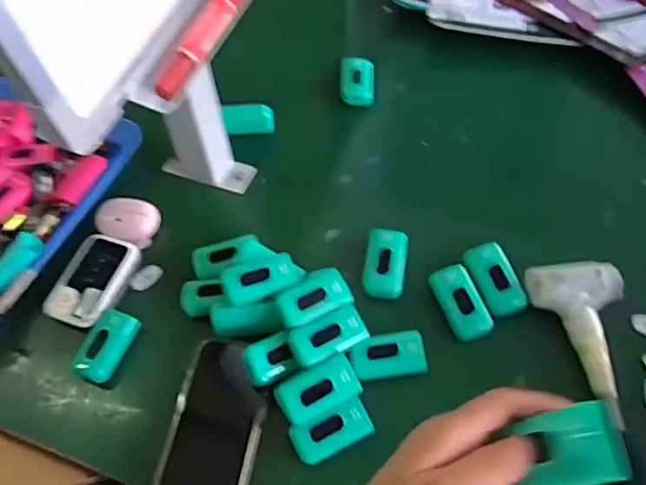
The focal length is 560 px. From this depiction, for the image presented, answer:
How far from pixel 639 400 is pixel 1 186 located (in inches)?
26.47

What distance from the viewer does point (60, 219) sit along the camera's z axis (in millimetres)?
600

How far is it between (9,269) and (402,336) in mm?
395

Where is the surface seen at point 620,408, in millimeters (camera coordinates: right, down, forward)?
(246, 138, 467)

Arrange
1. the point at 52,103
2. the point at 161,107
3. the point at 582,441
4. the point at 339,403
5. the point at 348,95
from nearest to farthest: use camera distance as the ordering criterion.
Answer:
1. the point at 582,441
2. the point at 52,103
3. the point at 161,107
4. the point at 339,403
5. the point at 348,95

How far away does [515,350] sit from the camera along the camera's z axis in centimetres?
50.3

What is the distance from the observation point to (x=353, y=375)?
478 millimetres

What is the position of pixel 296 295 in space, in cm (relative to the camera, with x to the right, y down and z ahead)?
(-2.4, 4.7, 50.5)

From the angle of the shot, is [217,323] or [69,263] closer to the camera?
[217,323]

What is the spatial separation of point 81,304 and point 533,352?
1.405 feet

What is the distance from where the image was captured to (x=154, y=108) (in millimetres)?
414

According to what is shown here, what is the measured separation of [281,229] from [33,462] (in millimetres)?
410

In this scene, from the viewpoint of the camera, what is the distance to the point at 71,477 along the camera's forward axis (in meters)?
0.470

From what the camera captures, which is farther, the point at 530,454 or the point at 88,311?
the point at 88,311

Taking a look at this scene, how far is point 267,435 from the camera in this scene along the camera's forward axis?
0.486m

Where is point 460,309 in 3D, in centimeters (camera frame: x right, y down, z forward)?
(12.7, 6.2, 52.2)

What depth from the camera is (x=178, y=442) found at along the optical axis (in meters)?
0.485

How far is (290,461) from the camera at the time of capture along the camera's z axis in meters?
0.484

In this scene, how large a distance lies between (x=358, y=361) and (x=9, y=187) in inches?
17.01

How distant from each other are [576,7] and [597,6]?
0.096ft

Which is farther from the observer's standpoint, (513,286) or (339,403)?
(513,286)

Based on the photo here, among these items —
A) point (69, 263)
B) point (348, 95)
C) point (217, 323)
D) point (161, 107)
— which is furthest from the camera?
point (348, 95)

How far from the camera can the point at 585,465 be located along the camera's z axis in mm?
268
